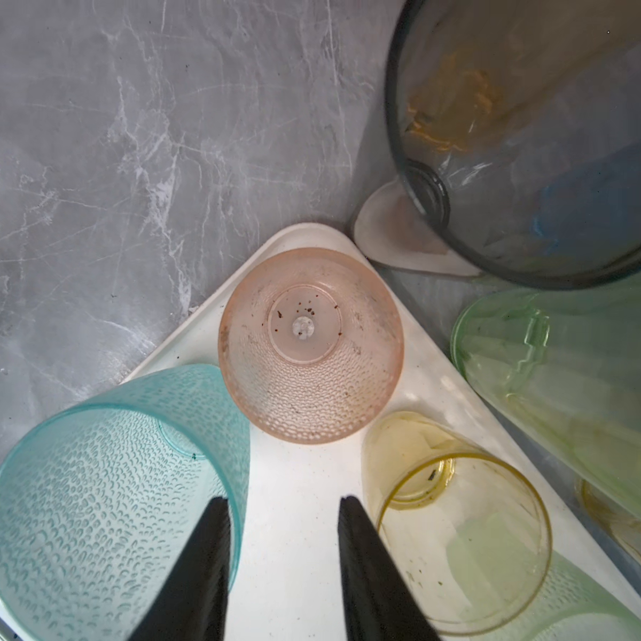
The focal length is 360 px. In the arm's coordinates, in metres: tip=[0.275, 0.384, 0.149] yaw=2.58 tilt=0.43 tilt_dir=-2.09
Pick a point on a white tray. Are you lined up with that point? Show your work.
White tray: pixel (286, 593)
Going straight down, the gripper lands at: (288, 440)
Offset right in the picture ≈ -0.002 m
Offset up in the picture ≈ -0.124 m
Picture right, in the arm's axes = (cos(yaw), sin(yaw)) = (cos(2.58), sin(2.58)) = (-0.846, 0.533)
Picture up, in the arm's axes = (-sin(yaw), cos(yaw)) = (-0.533, -0.846)
Move = offset right · picture right + offset up · picture up = -0.002 · (-0.846, 0.533) + (-0.124) · (-0.533, -0.846) = (0.068, 0.104) m
Target = tip + move = (0.275, 0.384) + (0.068, 0.104) = (0.343, 0.488) m
Distance to move = √(0.068² + 0.104²) = 0.124 m
Lined up (within 0.02 m)? 0.124 ≥ 0.02, so no
